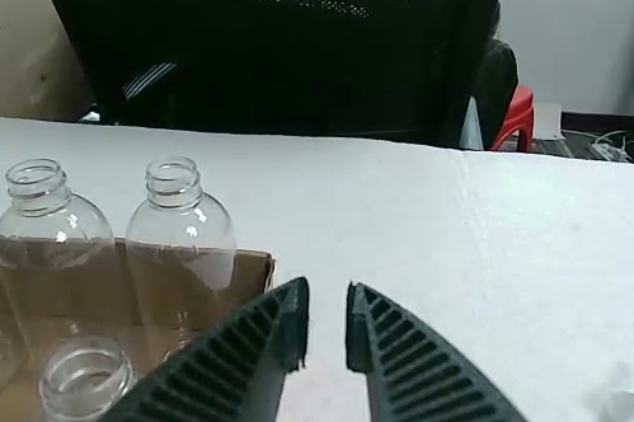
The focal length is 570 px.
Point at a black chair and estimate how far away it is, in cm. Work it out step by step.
Pixel: (267, 4)
Endpoints: (62, 24), (488, 24)
Apparent span = 488 − 62 = 426 px
Actual span ≈ 46.7 cm
Distance from the camera = focal length × actual span / apparent span = 570 × 46.7 / 426 = 62.5 cm
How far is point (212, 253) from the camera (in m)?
0.219
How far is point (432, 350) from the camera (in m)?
0.110
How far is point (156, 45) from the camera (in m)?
0.639
